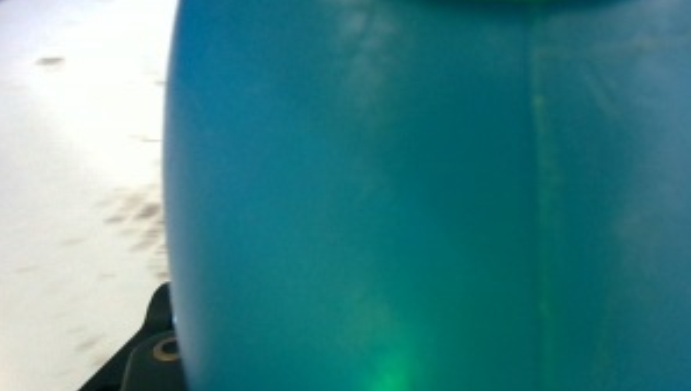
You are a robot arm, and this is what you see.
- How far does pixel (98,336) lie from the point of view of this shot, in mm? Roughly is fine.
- ~213 mm.
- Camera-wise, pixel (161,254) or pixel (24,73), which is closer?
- Pixel (161,254).
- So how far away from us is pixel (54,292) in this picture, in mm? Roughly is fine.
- ~226 mm.
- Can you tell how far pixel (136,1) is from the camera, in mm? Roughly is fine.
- ~341 mm.
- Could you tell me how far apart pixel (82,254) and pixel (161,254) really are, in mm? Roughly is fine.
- ~37 mm.
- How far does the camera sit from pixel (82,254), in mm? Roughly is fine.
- ~236 mm.
